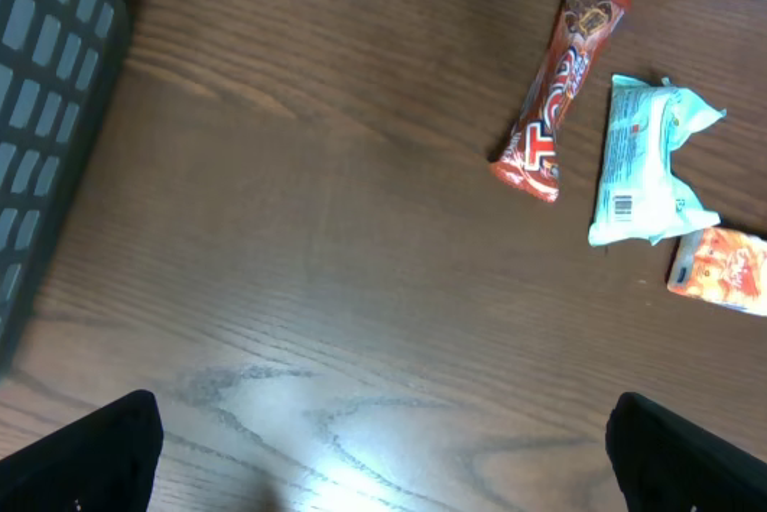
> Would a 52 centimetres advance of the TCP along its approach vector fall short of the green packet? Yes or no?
No.
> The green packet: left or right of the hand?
Right.
